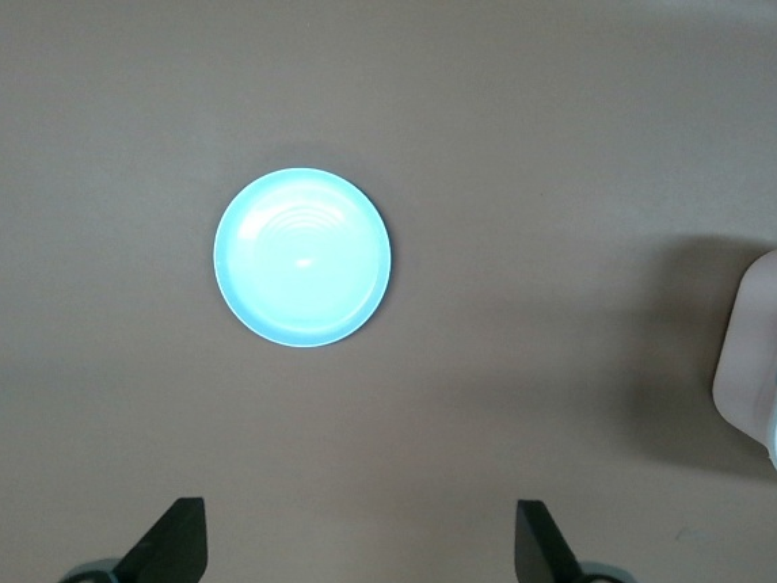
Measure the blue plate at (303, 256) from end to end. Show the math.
Physical size ≈ 18.6 cm
Edge pixels: (302, 168), (302, 346)
Apparent size = 346 - 168 = 178 px
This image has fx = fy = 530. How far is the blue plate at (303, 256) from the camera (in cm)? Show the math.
Distance from the camera = focal length * physical size / apparent size = 530 * 18.6 / 178 = 55.4 cm
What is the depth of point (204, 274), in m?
0.572
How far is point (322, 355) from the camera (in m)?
0.582
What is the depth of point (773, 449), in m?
0.437
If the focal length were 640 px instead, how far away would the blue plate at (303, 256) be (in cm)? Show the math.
Distance from the camera = focal length * physical size / apparent size = 640 * 18.6 / 178 = 66.9 cm
